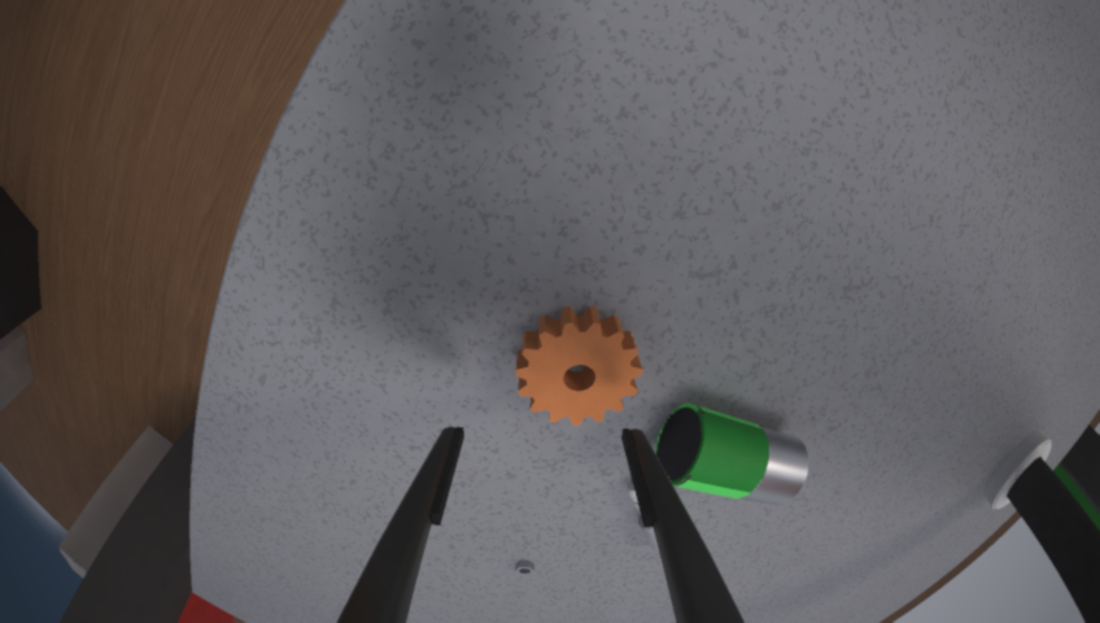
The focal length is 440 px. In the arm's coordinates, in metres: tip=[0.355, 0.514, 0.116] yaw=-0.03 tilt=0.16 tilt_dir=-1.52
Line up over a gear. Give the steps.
Gear: pixel (573, 348)
Going straight down, the gripper lands at: (542, 387)
Offset right in the picture: about 0.011 m
Offset up in the picture: about 0.016 m
Picture right, in the arm's axes = (cos(yaw), sin(yaw)) = (cos(-0.03), sin(-0.03)) = (1.000, -0.030)
Picture up, in the arm's axes = (-sin(yaw), cos(yaw)) = (0.030, 1.000)
Move = offset right * picture right + offset up * picture up = 0.011 * (1.000, -0.030) + 0.016 * (0.030, 1.000) = (0.011, 0.016) m
New position = tip + move = (0.355, 0.514) + (0.011, 0.016) = (0.366, 0.530) m
Length of the move = sqrt(0.011^2 + 0.016^2) = 0.019 m
Already lined up (within 0.02 m)? 0.019 < 0.02, so yes
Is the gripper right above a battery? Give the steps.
Battery: pixel (730, 456)
Going straight down, the gripper lands at: (542, 387)
Offset right in the picture: about 0.070 m
Offset up in the picture: about -0.021 m
Picture right, in the arm's axes = (cos(yaw), sin(yaw)) = (cos(-0.03), sin(-0.03)) = (1.000, -0.030)
Picture up, in the arm's axes = (-sin(yaw), cos(yaw)) = (0.030, 1.000)
Move = offset right * picture right + offset up * picture up = 0.070 * (1.000, -0.030) + (-0.021) * (0.030, 1.000) = (0.069, -0.023) m
New position = tip + move = (0.355, 0.514) + (0.069, -0.023) = (0.424, 0.491) m
Length of the move = sqrt(0.069^2 + (-0.023)^2) = 0.073 m
Lined up (within 0.02 m)? 0.073 >= 0.02, so no
